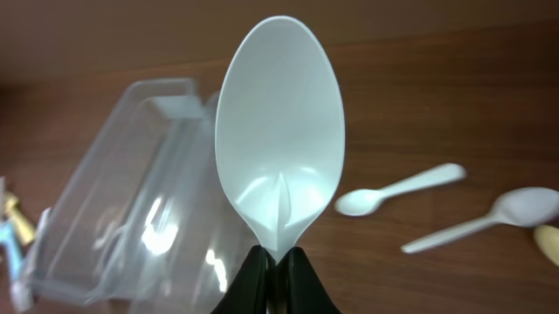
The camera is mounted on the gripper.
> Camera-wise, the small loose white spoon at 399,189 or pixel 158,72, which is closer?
the small loose white spoon at 399,189
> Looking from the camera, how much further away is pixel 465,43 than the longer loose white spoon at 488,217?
13.6 cm
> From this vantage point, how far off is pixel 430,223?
32.8 cm
